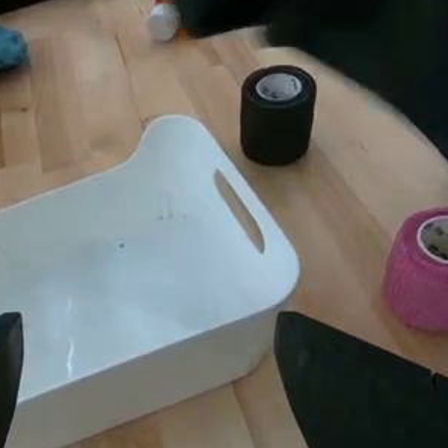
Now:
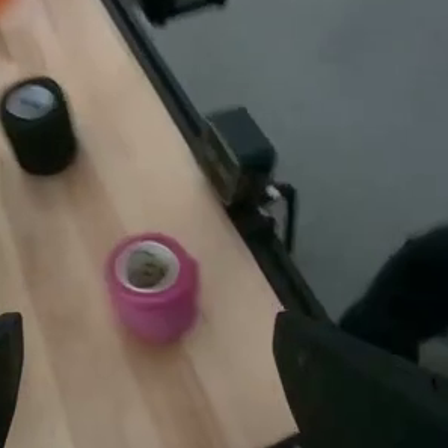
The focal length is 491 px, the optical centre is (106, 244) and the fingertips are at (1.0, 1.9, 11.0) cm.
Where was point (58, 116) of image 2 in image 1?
[306, 103]
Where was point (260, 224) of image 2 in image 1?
out of view
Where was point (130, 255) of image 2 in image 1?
[425, 228]
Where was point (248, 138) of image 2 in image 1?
out of view
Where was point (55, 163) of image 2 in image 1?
[288, 155]
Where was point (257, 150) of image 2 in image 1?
out of view
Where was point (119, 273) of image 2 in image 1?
[421, 243]
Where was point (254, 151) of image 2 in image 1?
out of view
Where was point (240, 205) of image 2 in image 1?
out of view
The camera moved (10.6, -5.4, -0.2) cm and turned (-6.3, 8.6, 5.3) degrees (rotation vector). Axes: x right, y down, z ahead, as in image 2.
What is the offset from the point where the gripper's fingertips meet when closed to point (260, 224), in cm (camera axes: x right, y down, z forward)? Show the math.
Same point in image 1: out of view, so can't triangulate
Depth by eye ≈ 30.6 cm
Right of the camera = (x − centre x) × depth / focal length = (260 − 106) × 30.6 / 491 = 9.6 cm
Down from the camera = (y − centre y) × depth / focal length = (224 − 244) × 30.6 / 491 = -1.2 cm
Offset = (right, down, depth) − fingertips = (9.6, -1.2, 30.6) − (1.0, 1.9, 11.0) = (8.6, -3.1, 19.6) cm
Between the fingers? no
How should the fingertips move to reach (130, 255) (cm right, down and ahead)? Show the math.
Same point in image 1: (425, 228)
Lens distortion: small
Without the rotation = (425, 228) rotated by (6.3, -8.6, -5.3) degrees = (327, 153)
Parallax in x = 327 − 130 = 197 px
Pixels from centre = 327 − 106 = 221 px
Depth = (focal length × move right − pixels from centre × move ahead) / parallax = (491 × 10.6 − 221 × (-0.2)) / 197 = (5204.6 − (-44.2)) / 197 = 5248.8 / 197 = 26.6 cm
Right of the camera = (x − centre x) × depth / focal length = (130 − 106) × 26.6 / 491 = 1.3 cm
Down from the camera = (y − centre y) × depth / focal length = (255 − 244) × 26.6 / 491 = 0.6 cm
Offset = (right, down, depth) − fingertips = (1.3, 0.6, 26.6) − (1.0, 1.9, 11.0) = (0.3, -1.3, 15.6) cm
Between the fingers? no
